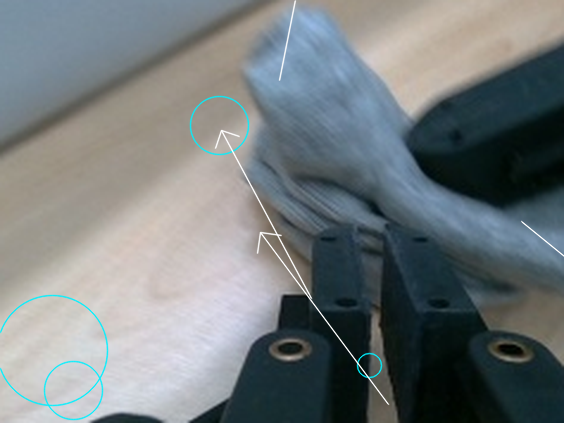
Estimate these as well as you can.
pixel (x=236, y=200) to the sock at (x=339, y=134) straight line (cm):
5.5
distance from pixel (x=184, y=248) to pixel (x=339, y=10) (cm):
12.1
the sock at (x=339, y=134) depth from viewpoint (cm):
9.6
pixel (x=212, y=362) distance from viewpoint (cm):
11.6
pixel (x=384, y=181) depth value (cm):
9.7
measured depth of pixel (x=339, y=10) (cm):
20.3
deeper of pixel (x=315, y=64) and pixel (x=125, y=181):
pixel (x=125, y=181)
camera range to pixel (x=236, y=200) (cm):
14.5
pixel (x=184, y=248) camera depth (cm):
13.5
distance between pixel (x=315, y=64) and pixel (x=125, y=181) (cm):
7.8
